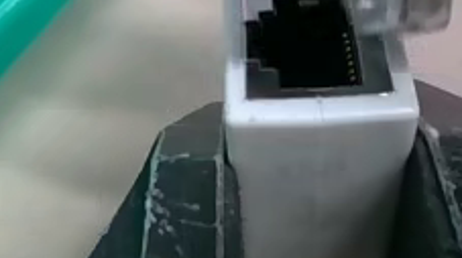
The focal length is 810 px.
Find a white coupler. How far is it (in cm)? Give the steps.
Pixel: (318, 137)
Edge pixels: (228, 144), (412, 144)
Apparent size = 412 - 228 = 184 px
True size ~ 1.7 cm
Depth = focal length * true size / apparent size = 810 * 1.7 / 184 = 7.5 cm
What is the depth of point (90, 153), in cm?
12.2
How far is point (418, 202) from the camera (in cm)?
7.3
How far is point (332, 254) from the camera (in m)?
0.085
